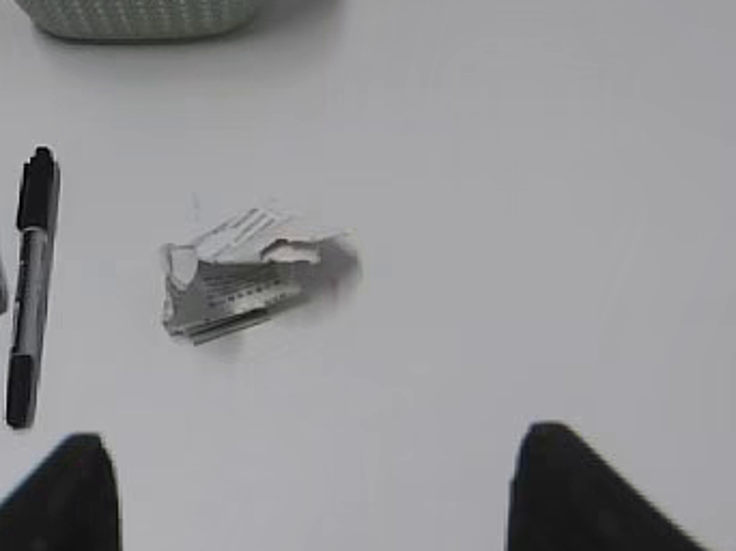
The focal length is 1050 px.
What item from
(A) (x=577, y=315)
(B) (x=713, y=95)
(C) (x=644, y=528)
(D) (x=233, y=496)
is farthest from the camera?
(B) (x=713, y=95)

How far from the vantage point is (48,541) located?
92 mm

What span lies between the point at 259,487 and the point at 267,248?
93 millimetres

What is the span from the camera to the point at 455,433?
1.238 feet

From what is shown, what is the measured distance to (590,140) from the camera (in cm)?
46.7

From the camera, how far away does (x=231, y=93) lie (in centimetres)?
49.3

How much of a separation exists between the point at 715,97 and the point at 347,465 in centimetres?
24.5

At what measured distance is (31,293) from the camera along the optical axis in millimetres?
414

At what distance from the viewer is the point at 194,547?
0.353m

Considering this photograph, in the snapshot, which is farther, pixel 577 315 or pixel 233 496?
pixel 577 315

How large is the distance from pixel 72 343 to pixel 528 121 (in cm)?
22.0

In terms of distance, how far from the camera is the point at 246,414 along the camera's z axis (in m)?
0.384

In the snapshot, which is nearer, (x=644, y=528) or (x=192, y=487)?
(x=644, y=528)

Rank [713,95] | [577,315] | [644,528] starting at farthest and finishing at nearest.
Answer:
[713,95]
[577,315]
[644,528]

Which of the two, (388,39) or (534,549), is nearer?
(534,549)

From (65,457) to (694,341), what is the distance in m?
0.329

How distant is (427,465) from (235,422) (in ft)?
0.234

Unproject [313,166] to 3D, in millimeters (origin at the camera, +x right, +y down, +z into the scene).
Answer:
(-24, -48, 461)

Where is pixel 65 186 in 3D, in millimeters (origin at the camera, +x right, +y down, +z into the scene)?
(-132, -39, 458)

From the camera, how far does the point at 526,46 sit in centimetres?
50.7

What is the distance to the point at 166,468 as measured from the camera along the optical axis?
371 millimetres

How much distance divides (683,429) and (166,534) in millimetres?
183

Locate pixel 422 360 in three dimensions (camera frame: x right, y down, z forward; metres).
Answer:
(0.021, 0.032, 0.397)
